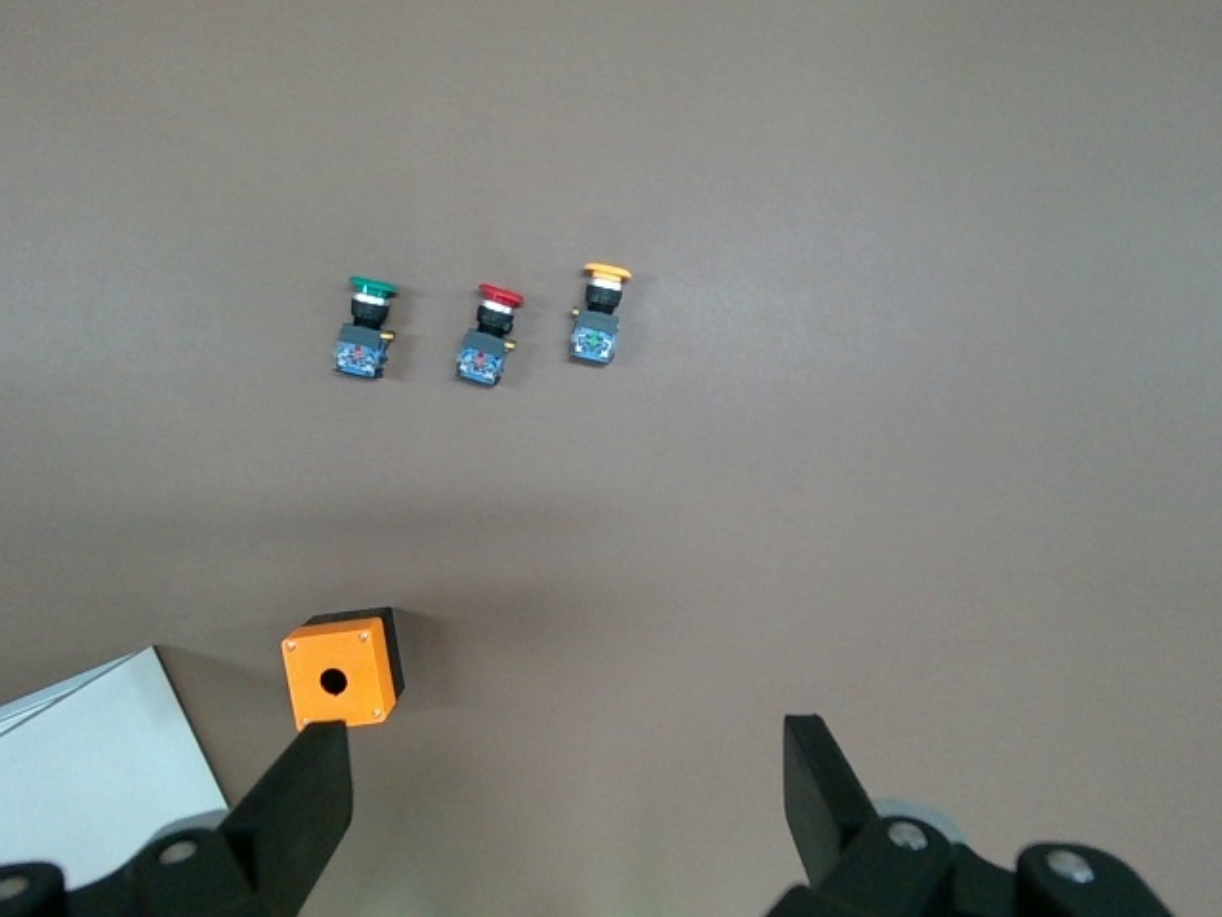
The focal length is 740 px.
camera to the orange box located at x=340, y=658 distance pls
The orange box located at x=340, y=658 sits about 58.3 cm away.
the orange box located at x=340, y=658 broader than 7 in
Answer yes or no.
no
